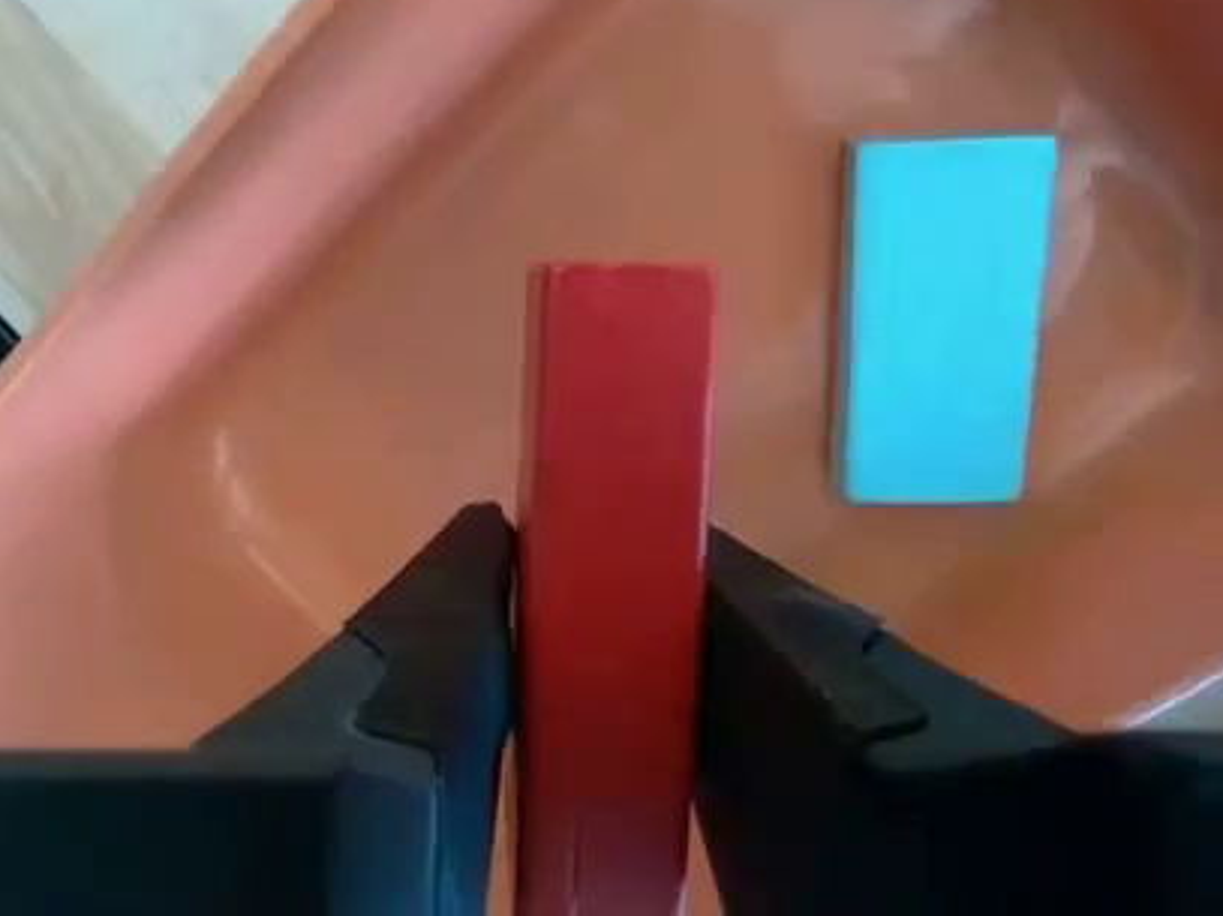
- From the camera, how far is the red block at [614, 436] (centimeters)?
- about 8.1 cm
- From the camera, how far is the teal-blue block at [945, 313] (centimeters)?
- about 16.1 cm
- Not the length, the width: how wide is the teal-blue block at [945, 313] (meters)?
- about 0.032 m
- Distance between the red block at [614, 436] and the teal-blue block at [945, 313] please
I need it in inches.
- about 4.1 in
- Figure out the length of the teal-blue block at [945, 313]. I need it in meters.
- about 0.063 m
